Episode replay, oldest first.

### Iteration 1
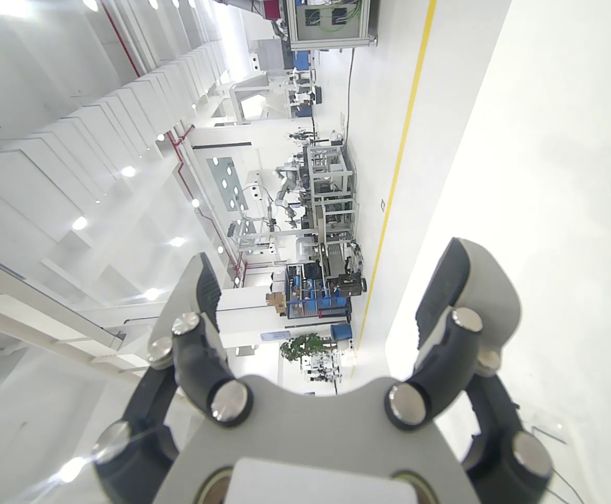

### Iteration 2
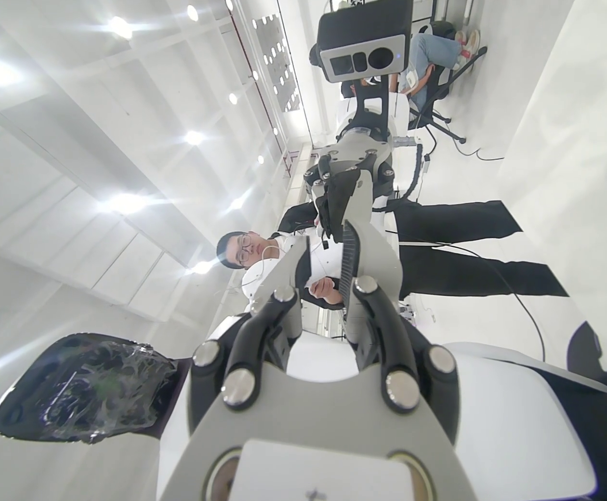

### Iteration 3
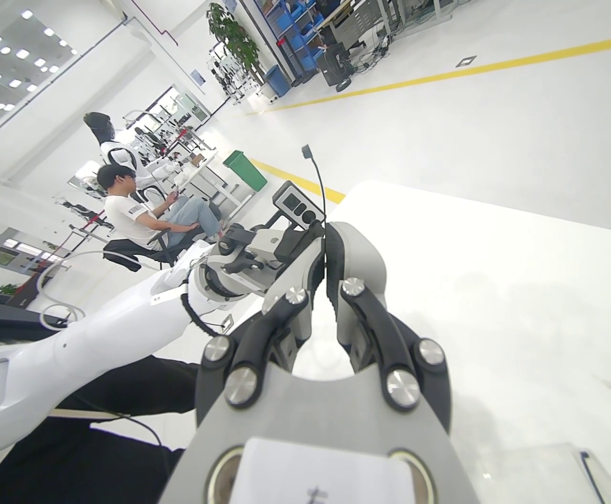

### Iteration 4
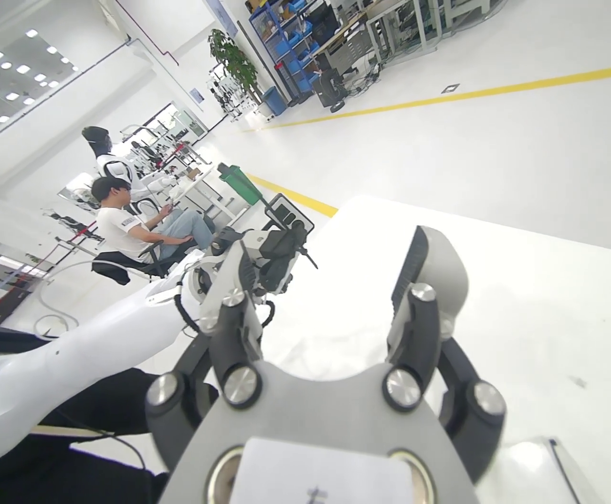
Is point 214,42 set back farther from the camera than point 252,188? yes
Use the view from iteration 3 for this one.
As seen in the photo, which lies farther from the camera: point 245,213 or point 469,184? point 245,213
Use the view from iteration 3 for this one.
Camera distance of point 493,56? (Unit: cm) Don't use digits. one hundred seventy-two centimetres
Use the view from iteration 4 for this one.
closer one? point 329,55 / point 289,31 point 329,55
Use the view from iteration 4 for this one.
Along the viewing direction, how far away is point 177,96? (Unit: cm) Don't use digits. five hundred eighteen centimetres
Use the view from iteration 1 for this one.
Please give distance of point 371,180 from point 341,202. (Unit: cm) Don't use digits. one hundred six centimetres
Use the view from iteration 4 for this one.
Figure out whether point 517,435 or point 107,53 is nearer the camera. point 517,435
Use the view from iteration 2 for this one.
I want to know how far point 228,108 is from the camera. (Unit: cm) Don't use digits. four hundred eighty-five centimetres
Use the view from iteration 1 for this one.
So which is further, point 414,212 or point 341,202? point 341,202
